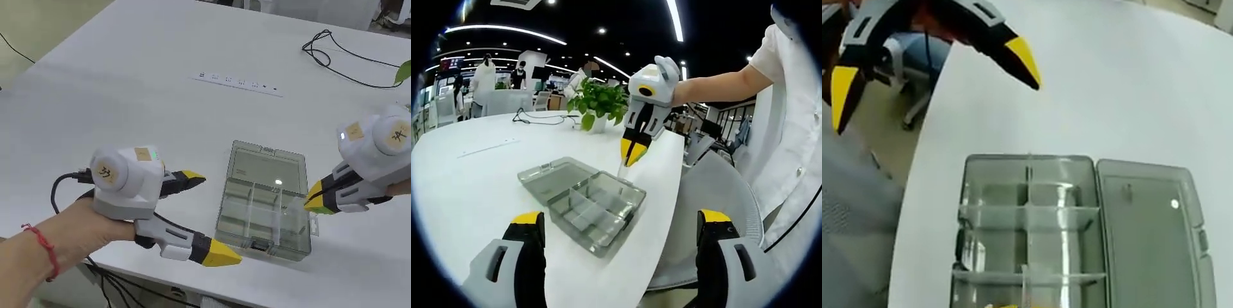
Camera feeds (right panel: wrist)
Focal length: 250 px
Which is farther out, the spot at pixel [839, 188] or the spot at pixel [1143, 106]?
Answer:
The spot at pixel [1143, 106]
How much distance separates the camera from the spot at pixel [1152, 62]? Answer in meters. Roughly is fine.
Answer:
0.41 m
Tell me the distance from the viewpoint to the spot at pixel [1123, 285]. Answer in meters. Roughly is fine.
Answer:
0.18 m
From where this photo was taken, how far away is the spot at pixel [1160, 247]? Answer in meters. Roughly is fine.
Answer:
0.20 m
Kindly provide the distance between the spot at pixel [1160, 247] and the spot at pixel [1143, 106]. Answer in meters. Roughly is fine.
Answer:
0.21 m
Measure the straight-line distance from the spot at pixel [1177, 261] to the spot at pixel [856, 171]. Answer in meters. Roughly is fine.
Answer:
0.32 m
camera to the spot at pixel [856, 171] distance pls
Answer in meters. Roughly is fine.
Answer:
0.21 m
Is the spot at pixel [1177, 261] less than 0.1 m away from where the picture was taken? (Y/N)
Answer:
N
